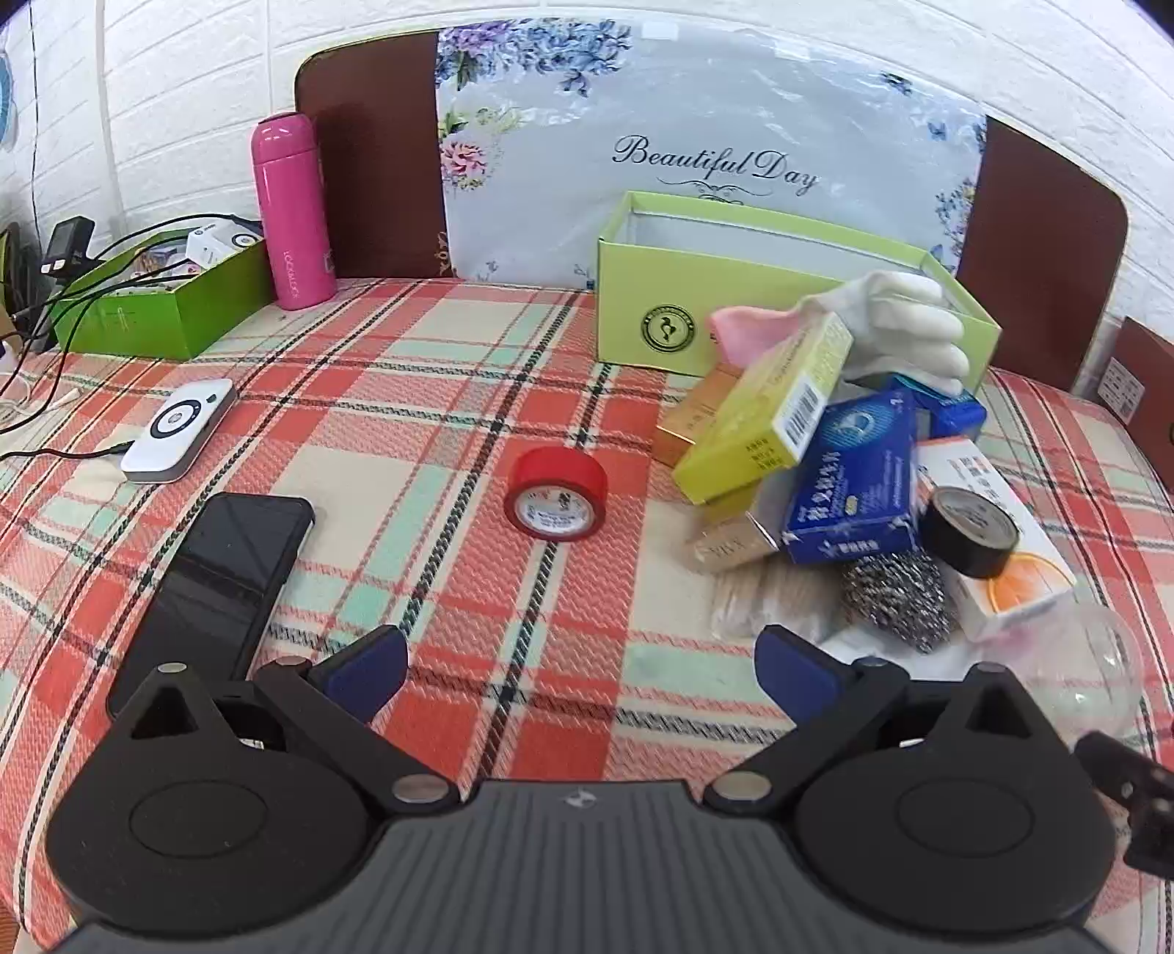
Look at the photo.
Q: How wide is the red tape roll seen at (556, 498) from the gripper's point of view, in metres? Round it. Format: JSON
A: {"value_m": 0.04}
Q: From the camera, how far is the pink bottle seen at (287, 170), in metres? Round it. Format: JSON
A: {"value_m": 0.37}
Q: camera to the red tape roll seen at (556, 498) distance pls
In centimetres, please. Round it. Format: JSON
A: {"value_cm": 23}
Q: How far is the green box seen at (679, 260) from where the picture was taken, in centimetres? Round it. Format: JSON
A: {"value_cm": 29}
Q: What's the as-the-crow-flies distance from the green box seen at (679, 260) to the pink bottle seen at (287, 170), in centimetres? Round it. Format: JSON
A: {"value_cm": 36}
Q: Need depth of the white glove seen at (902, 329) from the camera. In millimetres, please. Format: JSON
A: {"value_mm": 258}
